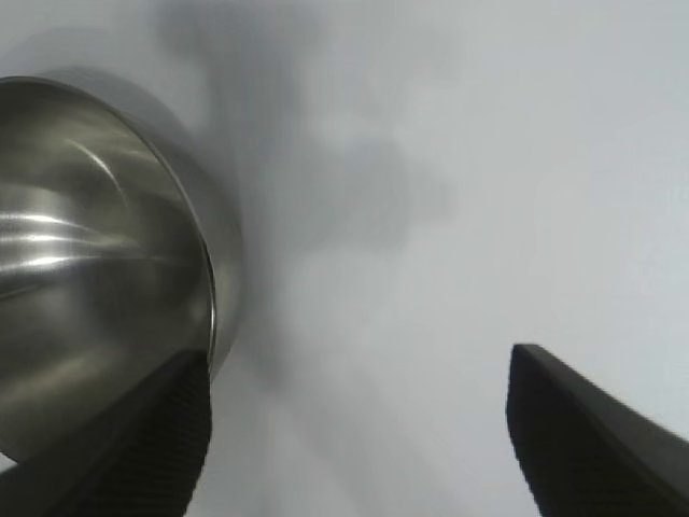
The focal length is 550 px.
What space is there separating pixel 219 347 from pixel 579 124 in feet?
0.677

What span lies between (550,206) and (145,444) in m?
0.243

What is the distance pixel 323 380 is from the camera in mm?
321

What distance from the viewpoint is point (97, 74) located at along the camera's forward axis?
0.336 metres

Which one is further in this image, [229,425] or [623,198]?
[229,425]

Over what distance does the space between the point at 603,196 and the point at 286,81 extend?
177 millimetres

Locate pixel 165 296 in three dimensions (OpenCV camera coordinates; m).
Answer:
(-0.110, 0.030, 0.332)

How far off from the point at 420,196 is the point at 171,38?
0.562 ft

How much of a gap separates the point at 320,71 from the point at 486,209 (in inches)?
4.61

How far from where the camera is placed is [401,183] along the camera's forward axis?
0.299 meters

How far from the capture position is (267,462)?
33.6cm

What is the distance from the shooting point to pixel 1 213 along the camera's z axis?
310 mm

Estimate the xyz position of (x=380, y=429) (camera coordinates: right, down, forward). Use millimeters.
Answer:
(19, 105, 316)

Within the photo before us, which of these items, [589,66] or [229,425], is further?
[229,425]

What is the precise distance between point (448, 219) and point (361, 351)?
9.0 centimetres

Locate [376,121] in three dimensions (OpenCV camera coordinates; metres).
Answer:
(0.015, -0.068, 0.299)

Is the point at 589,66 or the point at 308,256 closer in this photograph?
the point at 589,66

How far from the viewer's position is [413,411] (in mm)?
311

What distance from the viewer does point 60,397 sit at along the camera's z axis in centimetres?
31.3

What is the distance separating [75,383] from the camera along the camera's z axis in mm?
320

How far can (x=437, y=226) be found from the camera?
297 millimetres
